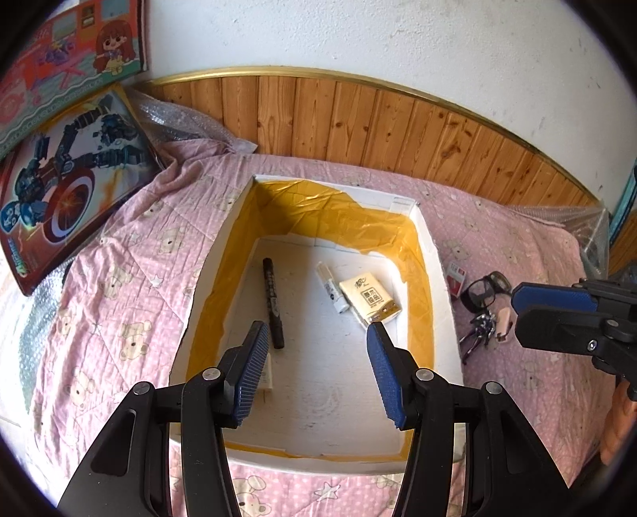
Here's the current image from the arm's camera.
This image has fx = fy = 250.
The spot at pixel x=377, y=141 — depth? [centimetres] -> 53.5 cm
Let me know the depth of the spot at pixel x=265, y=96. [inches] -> 18.4 in
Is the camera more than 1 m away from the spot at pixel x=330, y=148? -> no
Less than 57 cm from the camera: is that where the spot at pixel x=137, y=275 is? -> yes
